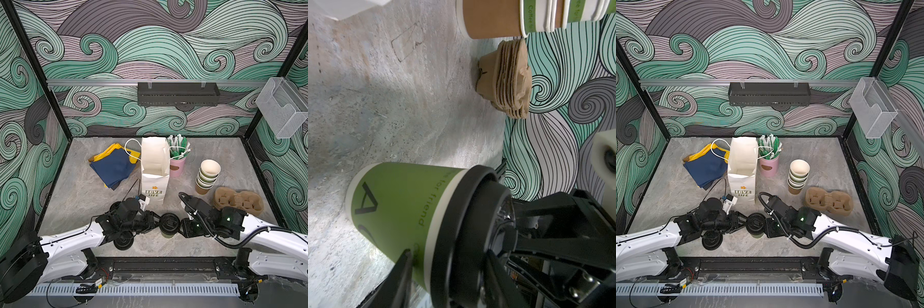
remaining TCP advance to the olive-green cup seen at (393, 208): 1 inch
